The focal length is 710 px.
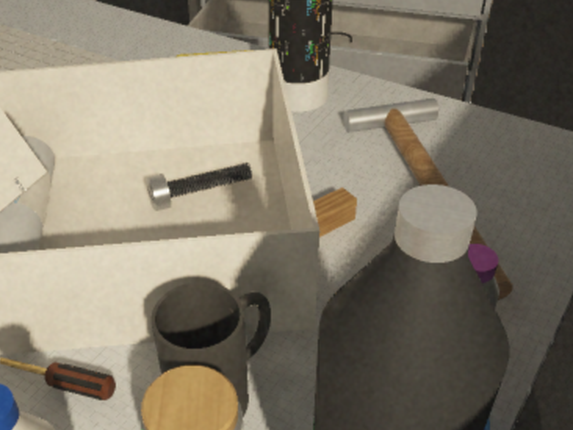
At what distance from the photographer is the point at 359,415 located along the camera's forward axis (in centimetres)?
32.3

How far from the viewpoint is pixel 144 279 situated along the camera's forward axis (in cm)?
57.4

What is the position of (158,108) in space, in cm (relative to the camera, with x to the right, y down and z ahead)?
(-14.8, -12.2, 81.1)

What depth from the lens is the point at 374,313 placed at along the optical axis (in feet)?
1.01

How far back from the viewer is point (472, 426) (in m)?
0.33

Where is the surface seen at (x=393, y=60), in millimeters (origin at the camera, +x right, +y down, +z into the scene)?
(214, -314, 1489)

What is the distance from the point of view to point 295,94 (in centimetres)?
89.8

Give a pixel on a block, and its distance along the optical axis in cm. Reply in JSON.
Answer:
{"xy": [335, 210], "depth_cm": 72.6}

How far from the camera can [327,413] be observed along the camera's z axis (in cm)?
34.8

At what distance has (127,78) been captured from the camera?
2.564 ft

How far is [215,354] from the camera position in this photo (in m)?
0.49
